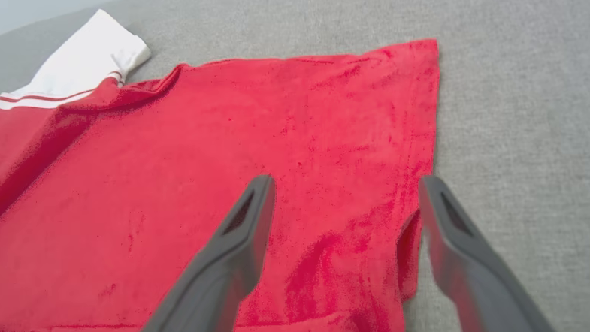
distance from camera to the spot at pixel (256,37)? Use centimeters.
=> 31.4 centimeters
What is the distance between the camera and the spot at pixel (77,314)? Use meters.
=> 0.220 meters
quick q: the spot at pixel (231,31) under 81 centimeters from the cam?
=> Yes
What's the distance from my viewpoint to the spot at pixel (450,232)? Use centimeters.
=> 8.0 centimeters
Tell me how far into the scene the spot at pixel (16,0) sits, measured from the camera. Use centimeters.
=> 77.3 centimeters
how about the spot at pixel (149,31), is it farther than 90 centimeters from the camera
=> No
